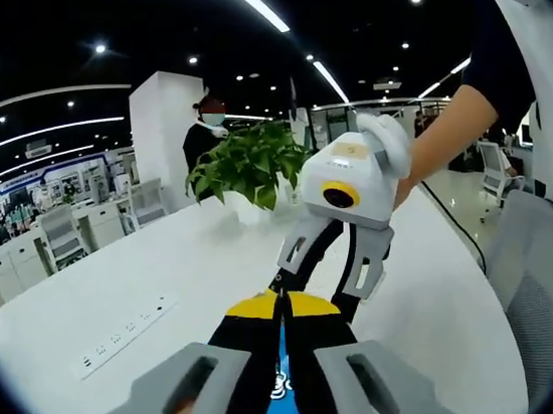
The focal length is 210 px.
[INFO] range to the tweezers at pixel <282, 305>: 111 millimetres
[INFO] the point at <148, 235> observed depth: 750 millimetres
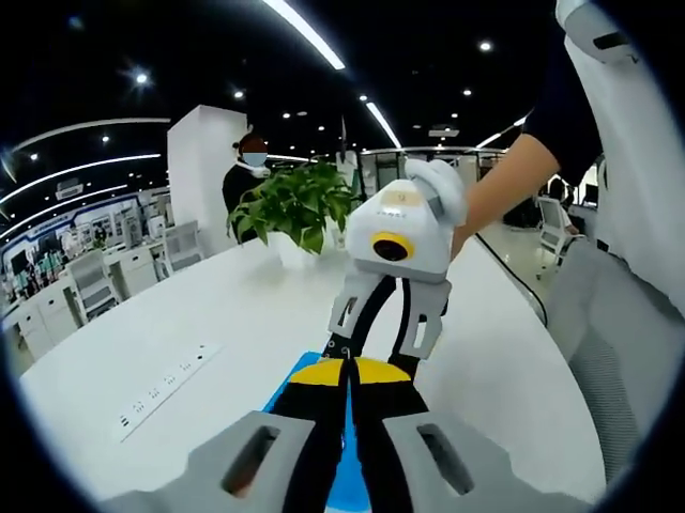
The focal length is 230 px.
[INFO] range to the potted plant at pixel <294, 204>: 585 millimetres
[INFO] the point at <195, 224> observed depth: 2107 millimetres
